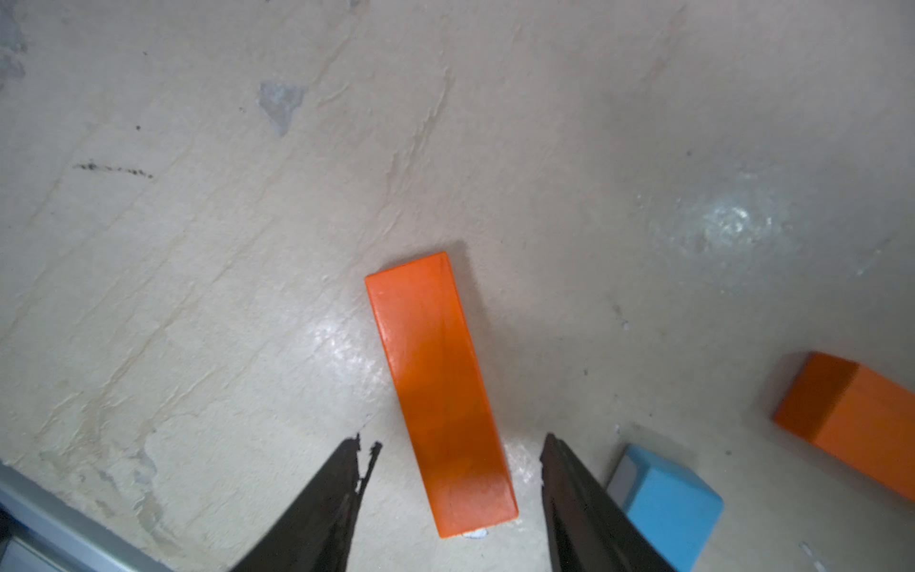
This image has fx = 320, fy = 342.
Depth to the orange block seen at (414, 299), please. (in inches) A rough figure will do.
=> 4
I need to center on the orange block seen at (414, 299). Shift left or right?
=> left
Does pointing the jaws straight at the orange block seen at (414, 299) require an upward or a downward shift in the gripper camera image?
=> up
